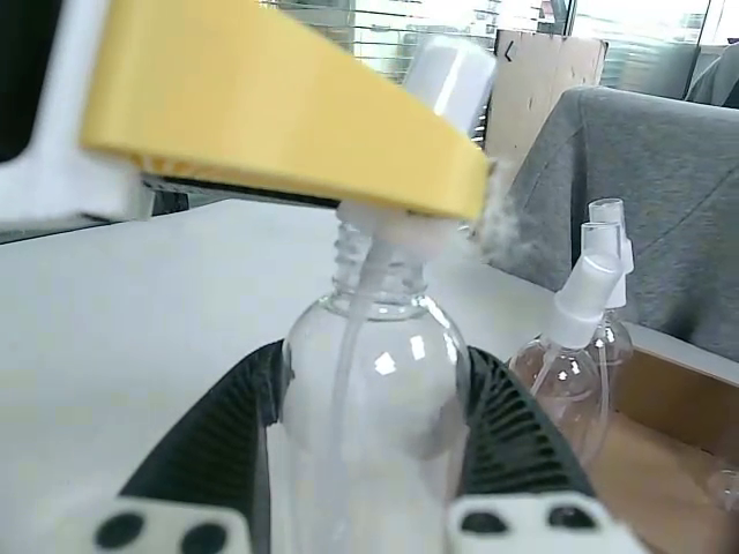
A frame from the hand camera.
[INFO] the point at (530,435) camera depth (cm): 9.5
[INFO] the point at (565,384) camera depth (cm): 25.7
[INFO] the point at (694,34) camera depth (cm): 200.0
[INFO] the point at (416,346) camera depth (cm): 11.3
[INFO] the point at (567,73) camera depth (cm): 117.8
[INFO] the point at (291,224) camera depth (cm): 64.4
